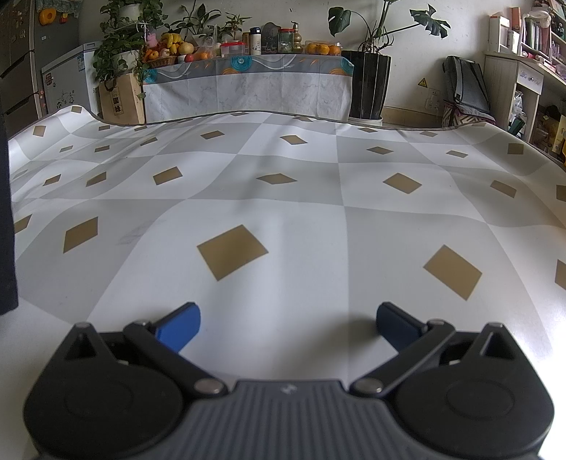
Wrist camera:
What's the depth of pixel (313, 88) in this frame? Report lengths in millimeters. Around 1316 millimeters
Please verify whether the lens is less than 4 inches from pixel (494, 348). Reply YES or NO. YES
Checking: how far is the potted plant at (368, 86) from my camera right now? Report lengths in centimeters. Around 130.3 centimeters
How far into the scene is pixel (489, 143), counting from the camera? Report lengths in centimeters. Around 49.0 centimeters
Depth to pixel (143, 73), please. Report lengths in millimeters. Around 1290 millimeters
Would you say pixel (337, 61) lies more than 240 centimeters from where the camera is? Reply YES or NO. NO
